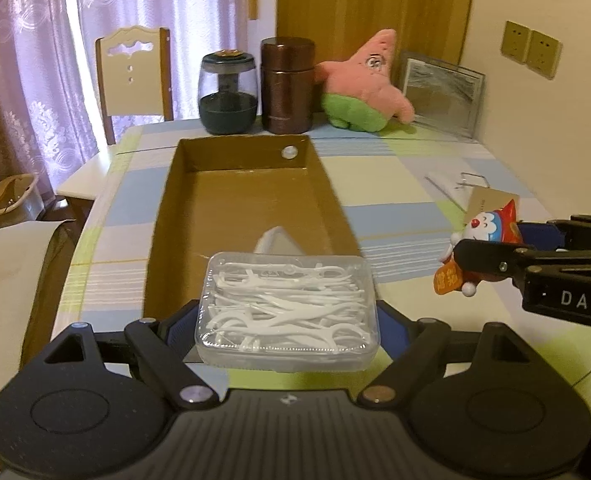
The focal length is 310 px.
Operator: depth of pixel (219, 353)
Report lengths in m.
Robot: 0.125 m
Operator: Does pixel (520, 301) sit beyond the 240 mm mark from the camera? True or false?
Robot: true
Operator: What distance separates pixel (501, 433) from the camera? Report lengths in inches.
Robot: 1.7 in
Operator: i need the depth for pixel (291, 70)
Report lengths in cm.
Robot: 53.2 cm
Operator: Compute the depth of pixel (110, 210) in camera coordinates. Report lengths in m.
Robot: 0.422 m
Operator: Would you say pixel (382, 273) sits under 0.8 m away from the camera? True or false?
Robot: true
